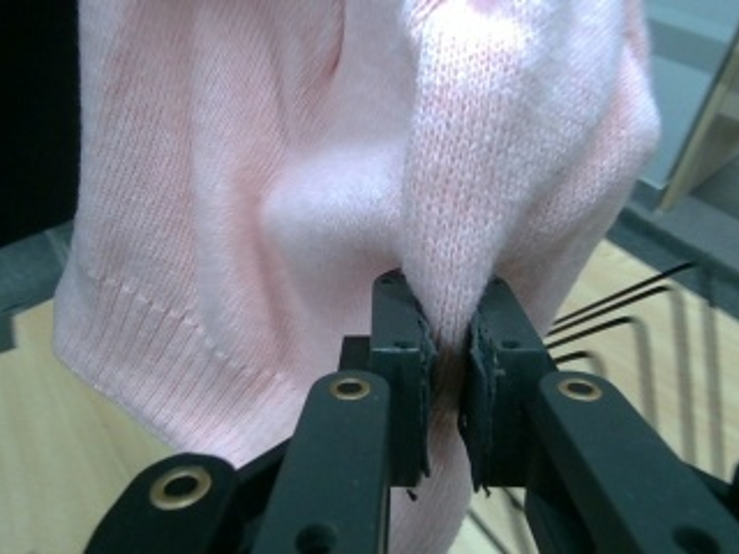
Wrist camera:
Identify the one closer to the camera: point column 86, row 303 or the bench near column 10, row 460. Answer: Closer: point column 86, row 303
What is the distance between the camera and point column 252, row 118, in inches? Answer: 5.8 in.
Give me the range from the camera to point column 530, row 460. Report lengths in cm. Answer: About 7.6 cm from the camera.
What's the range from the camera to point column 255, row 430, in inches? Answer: About 7.0 in.
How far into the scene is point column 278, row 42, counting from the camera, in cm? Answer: 13.8 cm from the camera.
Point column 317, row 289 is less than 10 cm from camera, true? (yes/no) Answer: no
